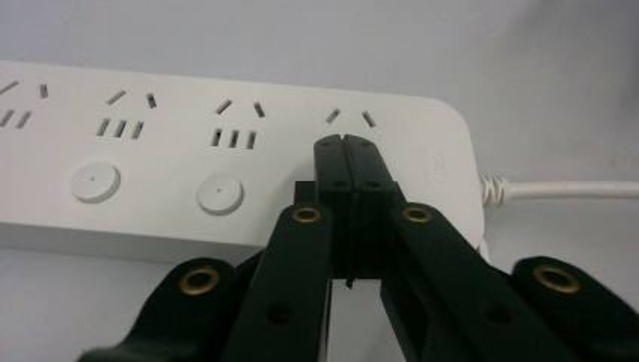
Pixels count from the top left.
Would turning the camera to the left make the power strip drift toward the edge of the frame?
no

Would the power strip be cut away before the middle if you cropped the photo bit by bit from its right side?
no

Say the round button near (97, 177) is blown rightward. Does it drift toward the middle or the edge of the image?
the middle

